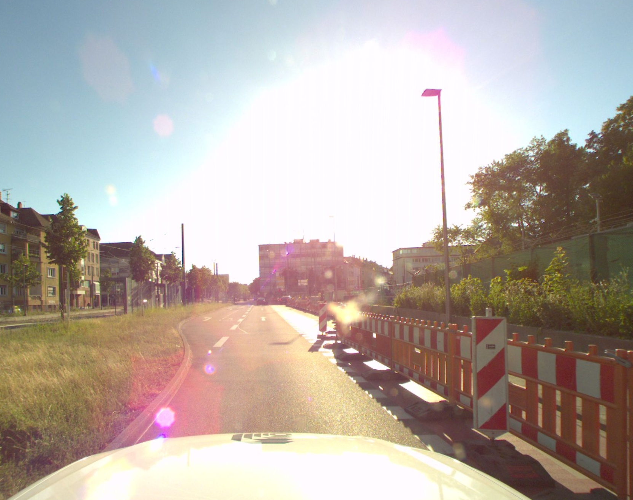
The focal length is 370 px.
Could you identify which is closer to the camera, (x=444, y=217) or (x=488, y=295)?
(x=488, y=295)

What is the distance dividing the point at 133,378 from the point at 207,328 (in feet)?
38.1

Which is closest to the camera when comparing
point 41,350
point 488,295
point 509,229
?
point 41,350

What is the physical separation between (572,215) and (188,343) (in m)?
47.2

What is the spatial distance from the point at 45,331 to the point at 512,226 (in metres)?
60.1

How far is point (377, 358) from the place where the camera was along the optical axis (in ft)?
25.1

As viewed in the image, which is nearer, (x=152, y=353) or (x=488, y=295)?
(x=152, y=353)

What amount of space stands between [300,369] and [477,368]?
14.5ft

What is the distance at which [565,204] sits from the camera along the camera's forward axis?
45535 millimetres

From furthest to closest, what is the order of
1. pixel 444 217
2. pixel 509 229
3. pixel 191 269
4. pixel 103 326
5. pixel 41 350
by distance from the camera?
pixel 509 229, pixel 191 269, pixel 103 326, pixel 444 217, pixel 41 350

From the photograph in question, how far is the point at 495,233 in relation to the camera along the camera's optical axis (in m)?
63.4

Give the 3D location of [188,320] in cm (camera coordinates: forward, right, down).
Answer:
(2373, -881, 469)

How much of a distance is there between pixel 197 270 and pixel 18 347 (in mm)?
35698

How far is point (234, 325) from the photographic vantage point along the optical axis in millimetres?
19161

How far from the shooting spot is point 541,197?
5179 cm

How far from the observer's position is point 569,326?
8.15 metres

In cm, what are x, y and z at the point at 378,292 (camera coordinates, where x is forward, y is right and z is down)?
(4975, 774, 571)

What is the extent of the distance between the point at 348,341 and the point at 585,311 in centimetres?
494

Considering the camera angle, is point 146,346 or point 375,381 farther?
point 146,346

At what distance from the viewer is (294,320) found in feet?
77.4

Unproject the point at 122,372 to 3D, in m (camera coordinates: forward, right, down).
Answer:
(6.32, -3.71, 2.28)

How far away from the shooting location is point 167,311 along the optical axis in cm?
2785

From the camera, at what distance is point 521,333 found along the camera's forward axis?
9246 mm
